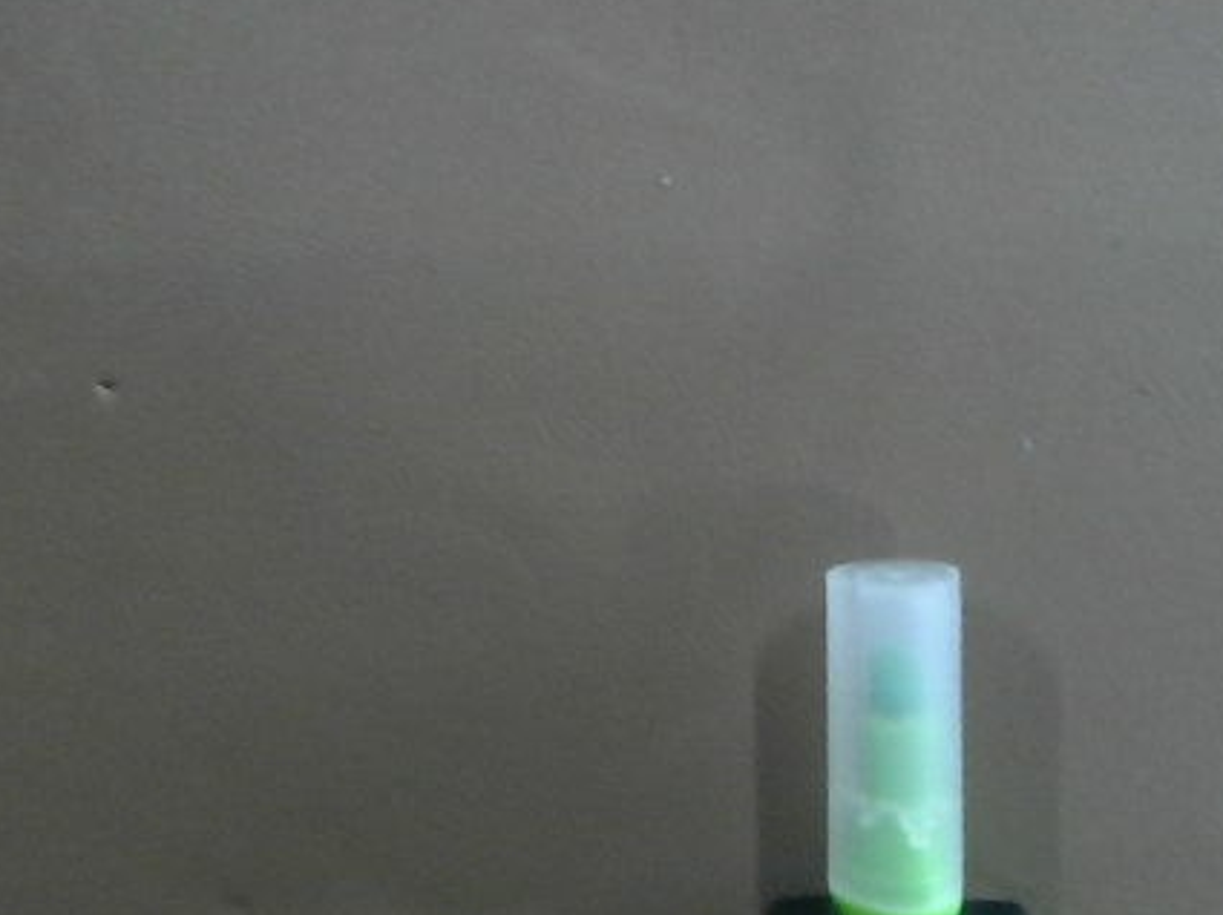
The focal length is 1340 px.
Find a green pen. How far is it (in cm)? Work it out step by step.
Position in the image: (893, 611)
Edge pixels: (830, 755), (959, 755)
Size in the image = 959 − 830 = 129 px
Actual size ≈ 1.5 cm
Distance = focal length × actual size ÷ size in the image = 1340 × 1.5 ÷ 129 = 15.6 cm
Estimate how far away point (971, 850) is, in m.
0.17
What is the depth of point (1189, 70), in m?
0.17
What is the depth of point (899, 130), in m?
0.17
